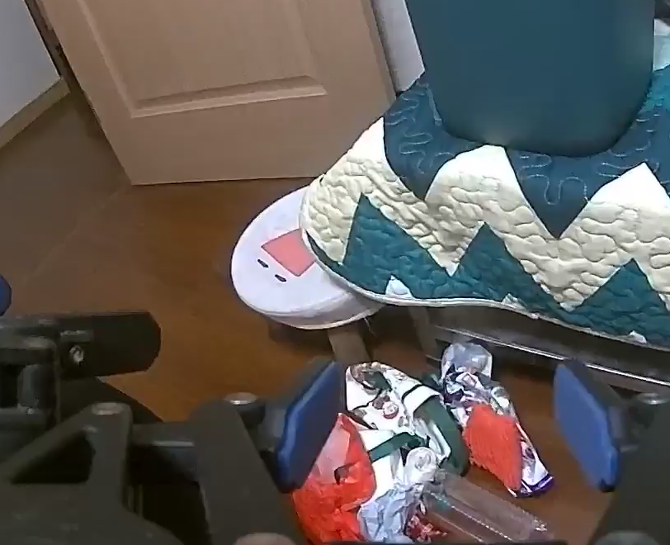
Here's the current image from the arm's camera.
Prompt: Between the point at [100, 45] and the point at [313, 229], which is nearer the lens?
Response: The point at [313, 229]

Prompt: Depth of the point at [592, 227] from the viewer?
Response: Approx. 0.50 m

Prompt: What depth does the camera see the point at [428, 343] at?
Response: Approx. 0.84 m

Prompt: what depth is the point at [238, 212] at
Response: Approx. 1.35 m

Prompt: What's the camera depth reading for the point at [109, 50]?
Response: Approx. 1.26 m

Prompt: Let me know the depth of the point at [233, 127].
Response: Approx. 1.31 m

Prompt: Distance between the point at [592, 227] and the point at [313, 229] please
Response: Approx. 0.34 m

Prompt: Estimate the real-world distance between the point at [109, 50] and the point at [233, 127].
Response: Approx. 0.35 m

